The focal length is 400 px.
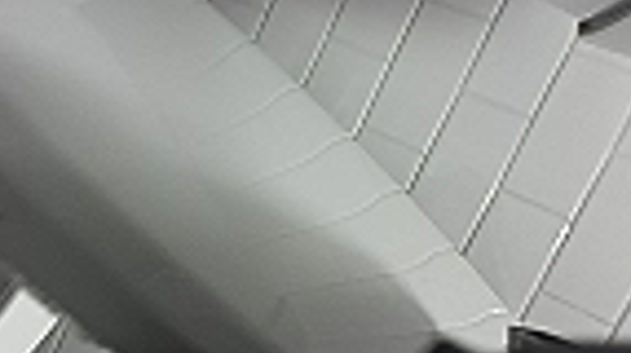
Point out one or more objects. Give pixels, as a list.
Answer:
- big blurry white slab [108, 191]

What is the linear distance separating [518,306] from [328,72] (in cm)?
34.6

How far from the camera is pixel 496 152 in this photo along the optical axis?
44.9 cm

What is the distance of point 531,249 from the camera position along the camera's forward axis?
1.432 feet

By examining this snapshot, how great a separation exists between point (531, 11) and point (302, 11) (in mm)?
264

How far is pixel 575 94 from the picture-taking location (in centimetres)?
43.9

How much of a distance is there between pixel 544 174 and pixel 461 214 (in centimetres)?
9.9

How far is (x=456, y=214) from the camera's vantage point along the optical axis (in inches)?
17.71

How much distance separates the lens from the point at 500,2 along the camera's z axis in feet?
1.497

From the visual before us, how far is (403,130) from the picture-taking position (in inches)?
18.40

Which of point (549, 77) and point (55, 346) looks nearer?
point (549, 77)

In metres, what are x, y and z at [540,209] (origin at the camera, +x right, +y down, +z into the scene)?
(0.247, 0.036, 0.438)

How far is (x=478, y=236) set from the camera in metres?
0.446

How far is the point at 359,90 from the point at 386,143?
0.071m

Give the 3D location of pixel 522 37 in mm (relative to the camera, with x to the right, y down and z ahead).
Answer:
(233, -156, 453)

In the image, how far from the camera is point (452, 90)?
0.460 metres
